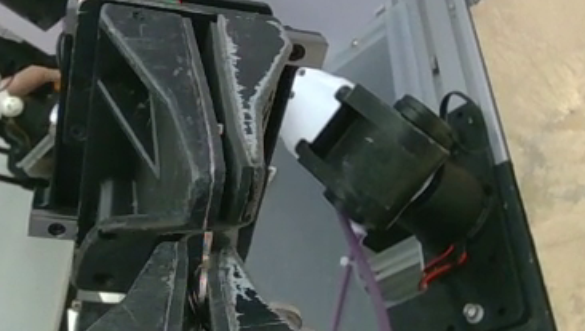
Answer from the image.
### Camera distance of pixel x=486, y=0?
It's roughly 26.1in from the lens.

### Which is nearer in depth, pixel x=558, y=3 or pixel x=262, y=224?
pixel x=558, y=3

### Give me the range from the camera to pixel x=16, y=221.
Close to 112.1in.

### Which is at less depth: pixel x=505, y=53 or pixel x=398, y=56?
It looks like pixel x=505, y=53 is nearer.

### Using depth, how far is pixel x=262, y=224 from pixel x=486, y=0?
12.3in or so.

